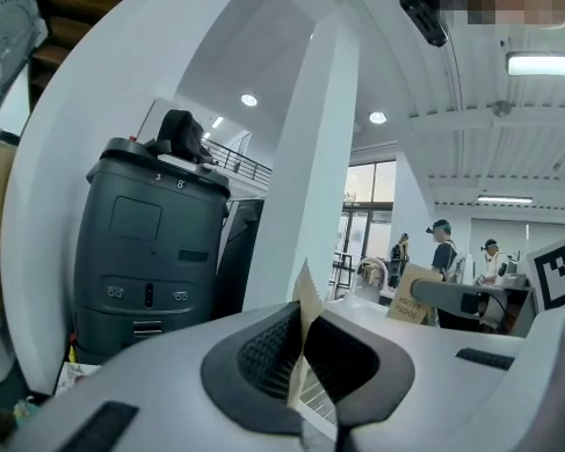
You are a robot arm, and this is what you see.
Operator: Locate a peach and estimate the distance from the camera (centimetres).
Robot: I can't tell, because I don't see any peach.
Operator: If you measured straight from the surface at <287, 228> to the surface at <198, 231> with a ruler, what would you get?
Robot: Around 34.7 centimetres, point to point.
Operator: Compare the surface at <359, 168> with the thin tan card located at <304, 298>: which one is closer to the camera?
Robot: The thin tan card located at <304, 298>.
